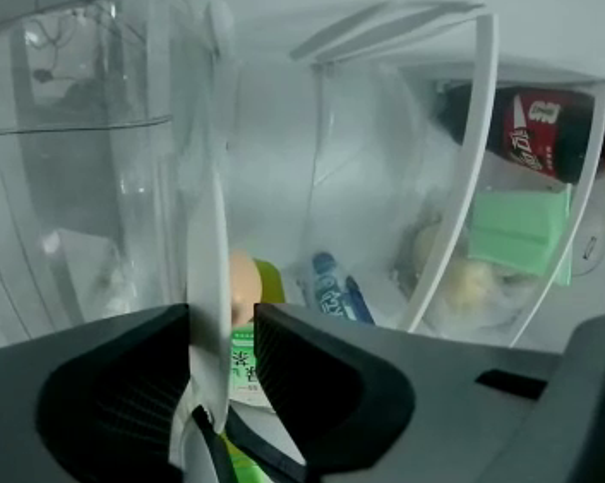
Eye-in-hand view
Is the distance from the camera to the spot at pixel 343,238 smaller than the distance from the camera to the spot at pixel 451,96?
no
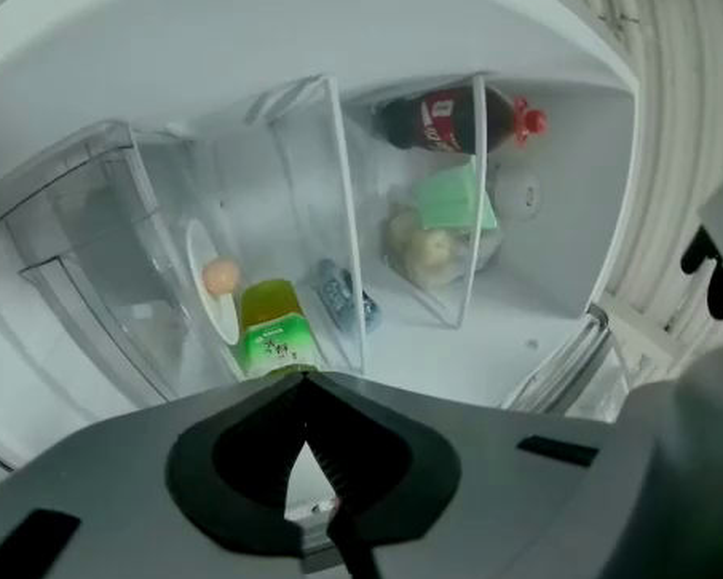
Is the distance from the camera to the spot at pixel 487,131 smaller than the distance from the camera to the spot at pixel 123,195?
no
